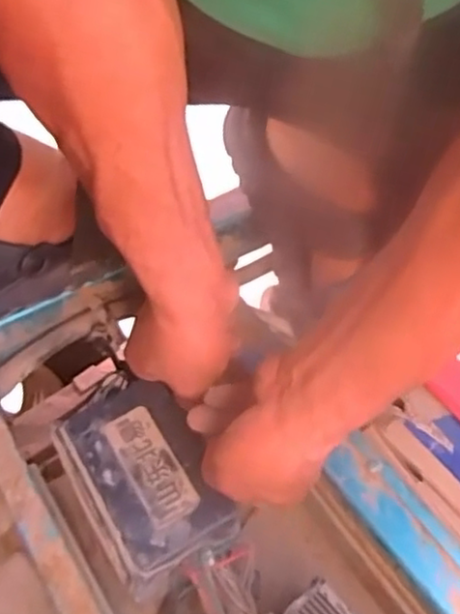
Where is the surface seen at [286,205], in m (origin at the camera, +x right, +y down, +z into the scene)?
(0.050, -0.090, 0.573)

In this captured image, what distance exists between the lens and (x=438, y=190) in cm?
31.5

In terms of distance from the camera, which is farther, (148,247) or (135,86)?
(148,247)

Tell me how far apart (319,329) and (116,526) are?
0.186m

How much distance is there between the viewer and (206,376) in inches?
17.50

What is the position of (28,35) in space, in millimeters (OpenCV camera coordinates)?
(-86, -117, 280)

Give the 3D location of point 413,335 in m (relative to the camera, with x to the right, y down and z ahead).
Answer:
(0.089, 0.013, 0.316)

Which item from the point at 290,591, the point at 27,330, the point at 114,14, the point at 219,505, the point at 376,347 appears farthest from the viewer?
the point at 27,330

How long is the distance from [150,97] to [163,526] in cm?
26.6

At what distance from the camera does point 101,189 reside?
1.161 ft

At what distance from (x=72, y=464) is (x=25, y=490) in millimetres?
34

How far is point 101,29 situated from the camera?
291mm

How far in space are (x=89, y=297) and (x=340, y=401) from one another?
280 mm

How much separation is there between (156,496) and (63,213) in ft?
0.723

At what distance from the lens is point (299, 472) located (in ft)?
1.216

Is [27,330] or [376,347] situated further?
[27,330]

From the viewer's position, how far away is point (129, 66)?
31.0 cm

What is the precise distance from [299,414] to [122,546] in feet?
0.498

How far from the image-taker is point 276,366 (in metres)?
0.387

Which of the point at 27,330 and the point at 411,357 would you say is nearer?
the point at 411,357

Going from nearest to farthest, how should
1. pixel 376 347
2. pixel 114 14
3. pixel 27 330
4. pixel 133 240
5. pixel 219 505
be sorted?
pixel 114 14, pixel 376 347, pixel 133 240, pixel 219 505, pixel 27 330

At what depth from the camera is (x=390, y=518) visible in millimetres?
418

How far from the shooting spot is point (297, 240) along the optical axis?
577 millimetres
